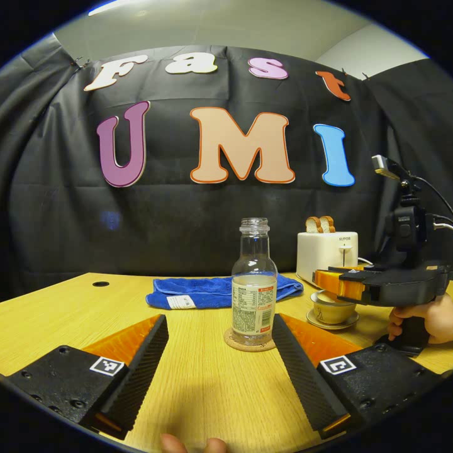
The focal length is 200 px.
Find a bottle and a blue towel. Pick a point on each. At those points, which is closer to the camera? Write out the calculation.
Bottle: at (255, 272), depth ≈ 23.1 cm
Blue towel: at (207, 291), depth ≈ 42.3 cm
Depths: 23.1 < 42.3
Closer to the camera: bottle
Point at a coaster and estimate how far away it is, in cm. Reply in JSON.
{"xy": [266, 346], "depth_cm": 22.8}
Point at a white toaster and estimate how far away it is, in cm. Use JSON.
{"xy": [328, 249], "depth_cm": 42.7}
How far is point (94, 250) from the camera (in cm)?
58.1
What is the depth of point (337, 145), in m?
0.620
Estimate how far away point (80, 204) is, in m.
0.546
